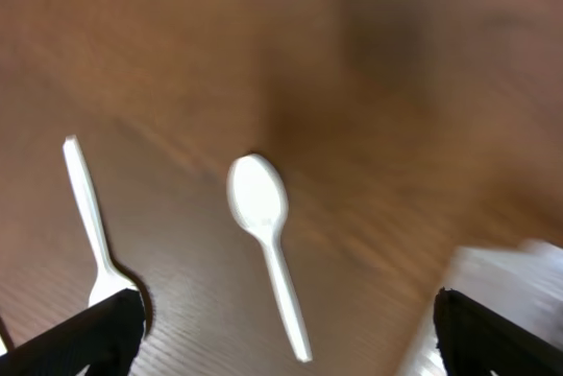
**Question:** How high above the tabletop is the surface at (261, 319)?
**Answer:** roughly 0.0 centimetres

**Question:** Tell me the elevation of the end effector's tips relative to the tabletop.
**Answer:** roughly 17.6 centimetres

